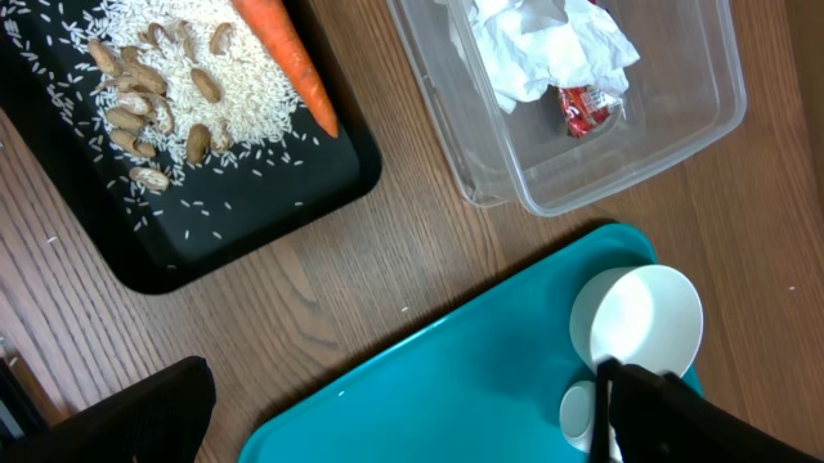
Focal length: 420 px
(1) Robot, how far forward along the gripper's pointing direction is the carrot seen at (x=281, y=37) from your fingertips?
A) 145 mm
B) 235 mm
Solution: B) 235 mm
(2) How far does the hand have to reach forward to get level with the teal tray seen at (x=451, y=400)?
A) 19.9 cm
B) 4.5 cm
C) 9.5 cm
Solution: A) 19.9 cm
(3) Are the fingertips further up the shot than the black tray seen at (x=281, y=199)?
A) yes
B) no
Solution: B) no
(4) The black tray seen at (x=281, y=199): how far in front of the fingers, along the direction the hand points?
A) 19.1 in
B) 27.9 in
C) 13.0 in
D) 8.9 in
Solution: D) 8.9 in
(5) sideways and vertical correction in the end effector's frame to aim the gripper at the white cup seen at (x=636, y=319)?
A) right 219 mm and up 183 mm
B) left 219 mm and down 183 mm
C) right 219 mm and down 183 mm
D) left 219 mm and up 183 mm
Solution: C) right 219 mm and down 183 mm
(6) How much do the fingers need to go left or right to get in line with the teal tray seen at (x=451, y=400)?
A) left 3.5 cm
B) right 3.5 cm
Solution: B) right 3.5 cm
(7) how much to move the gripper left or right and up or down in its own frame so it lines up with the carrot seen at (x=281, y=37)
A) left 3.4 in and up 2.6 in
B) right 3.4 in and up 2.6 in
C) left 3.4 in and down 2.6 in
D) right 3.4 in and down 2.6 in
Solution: A) left 3.4 in and up 2.6 in
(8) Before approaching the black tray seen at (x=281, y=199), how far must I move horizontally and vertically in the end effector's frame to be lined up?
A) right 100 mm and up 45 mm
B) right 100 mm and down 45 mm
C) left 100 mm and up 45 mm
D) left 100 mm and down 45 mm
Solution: D) left 100 mm and down 45 mm
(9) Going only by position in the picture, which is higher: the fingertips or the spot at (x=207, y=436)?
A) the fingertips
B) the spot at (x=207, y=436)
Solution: A) the fingertips
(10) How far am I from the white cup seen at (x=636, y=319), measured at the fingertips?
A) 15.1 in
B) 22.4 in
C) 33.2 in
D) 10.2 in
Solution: A) 15.1 in
